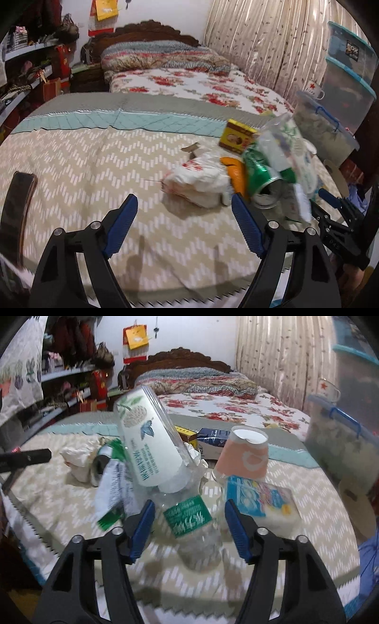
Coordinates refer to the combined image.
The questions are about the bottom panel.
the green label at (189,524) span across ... 37 millimeters
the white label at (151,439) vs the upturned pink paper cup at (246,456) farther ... The upturned pink paper cup
